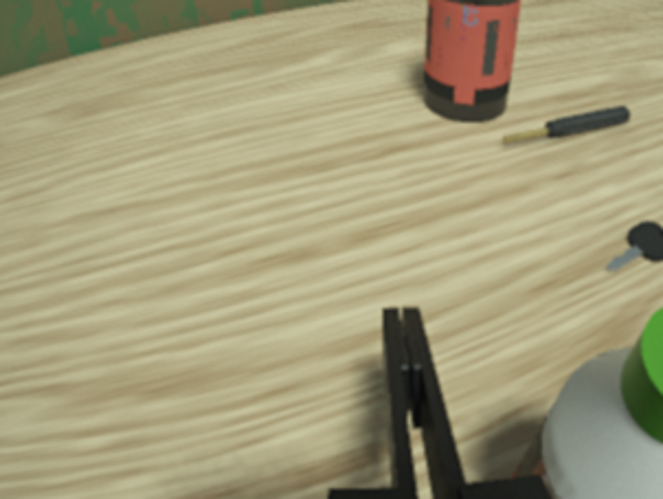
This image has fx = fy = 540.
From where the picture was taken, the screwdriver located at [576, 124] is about 12.4 inches away.
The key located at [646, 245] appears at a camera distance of 9.7 inches.
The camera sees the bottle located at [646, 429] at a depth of 3.6 inches.
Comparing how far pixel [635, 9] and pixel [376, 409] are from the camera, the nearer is pixel [376, 409].
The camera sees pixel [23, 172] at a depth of 12.8 inches.
